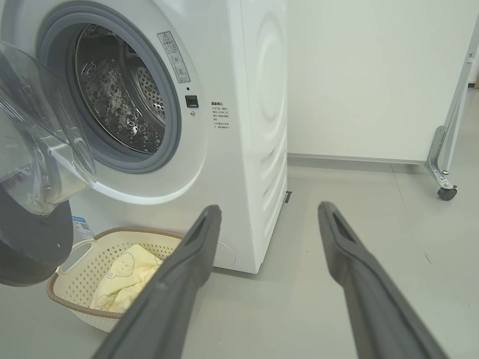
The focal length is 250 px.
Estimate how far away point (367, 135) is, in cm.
103.7
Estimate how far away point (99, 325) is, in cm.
49.2
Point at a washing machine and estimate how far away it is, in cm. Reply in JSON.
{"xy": [167, 65], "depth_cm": 41.8}
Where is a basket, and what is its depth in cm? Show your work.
Location: (74, 282)
Edge pixels: (73, 312), (138, 228)
Apparent size = √((138 - 73)² + (312 - 228)²) = 106 px
Actual size ≈ 22.5 cm
Depth = focal length × actual size / apparent size = 250 × 22.5 / 106 = 53.1 cm
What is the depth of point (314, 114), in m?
1.037
